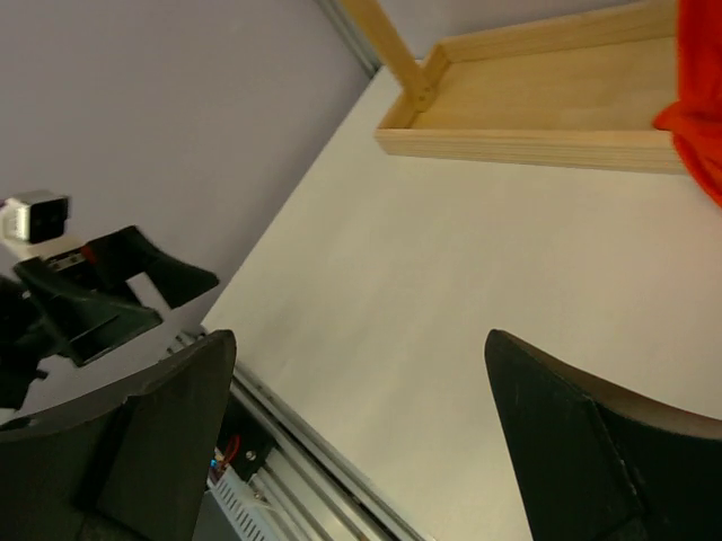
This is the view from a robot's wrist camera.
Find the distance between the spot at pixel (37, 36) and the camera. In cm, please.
~64.4cm
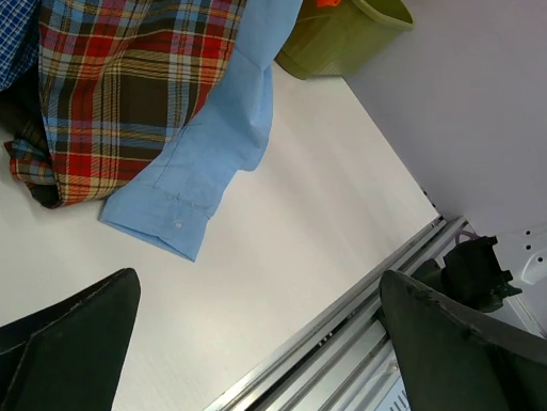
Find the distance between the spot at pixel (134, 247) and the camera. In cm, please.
~40.9cm
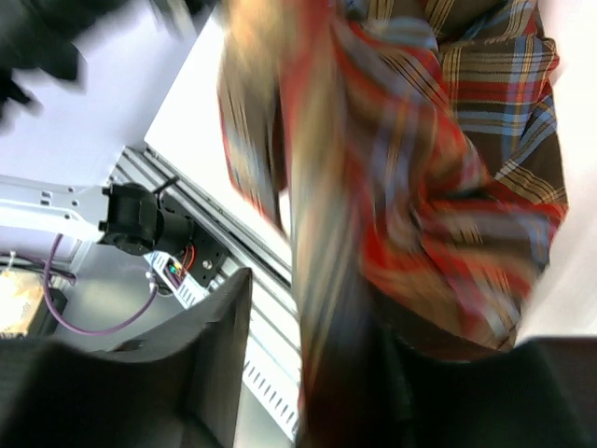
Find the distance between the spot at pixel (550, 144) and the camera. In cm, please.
~32.5cm
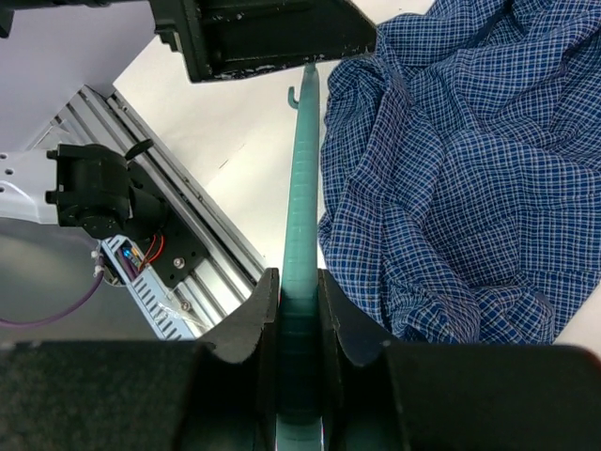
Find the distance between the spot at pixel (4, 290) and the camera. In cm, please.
~56.2cm
